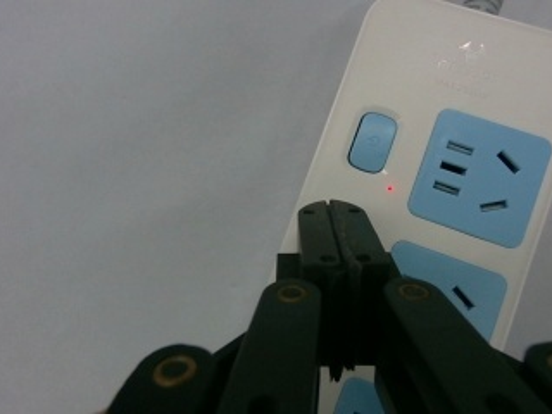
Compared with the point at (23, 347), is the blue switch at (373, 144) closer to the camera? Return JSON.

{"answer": true}

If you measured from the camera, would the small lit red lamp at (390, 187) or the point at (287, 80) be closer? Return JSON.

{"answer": "small lit red lamp at (390, 187)"}

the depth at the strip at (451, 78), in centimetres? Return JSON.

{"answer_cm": 11.1}

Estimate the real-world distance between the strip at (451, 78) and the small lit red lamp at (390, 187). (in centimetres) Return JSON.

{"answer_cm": 3.8}

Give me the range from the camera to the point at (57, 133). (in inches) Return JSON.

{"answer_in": 6.4}

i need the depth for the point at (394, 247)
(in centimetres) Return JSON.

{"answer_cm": 10.9}

